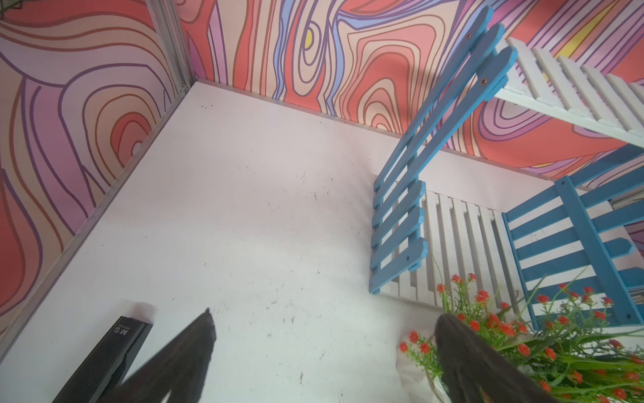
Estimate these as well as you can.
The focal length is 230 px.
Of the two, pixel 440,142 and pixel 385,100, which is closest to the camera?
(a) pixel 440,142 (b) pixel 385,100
a
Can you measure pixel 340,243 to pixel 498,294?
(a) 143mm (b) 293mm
b
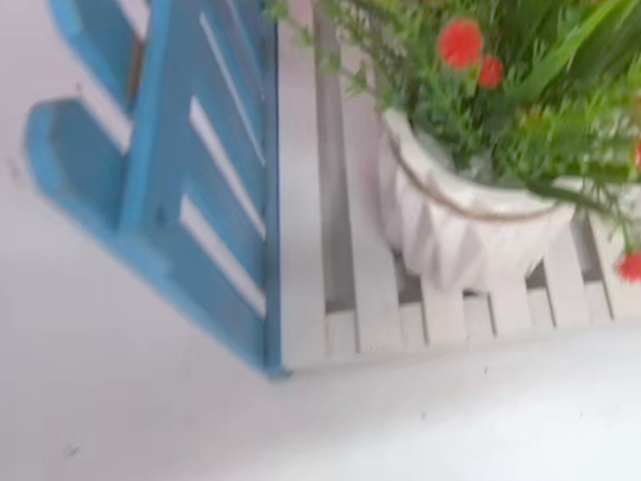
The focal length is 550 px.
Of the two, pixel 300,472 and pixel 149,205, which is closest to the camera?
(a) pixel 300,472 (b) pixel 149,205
b
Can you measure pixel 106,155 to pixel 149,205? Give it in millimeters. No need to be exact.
13mm
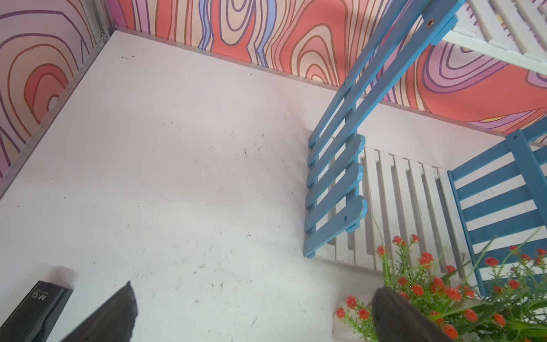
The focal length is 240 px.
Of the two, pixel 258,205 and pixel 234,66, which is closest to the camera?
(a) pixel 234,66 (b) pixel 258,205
b
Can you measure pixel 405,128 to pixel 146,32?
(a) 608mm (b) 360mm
a
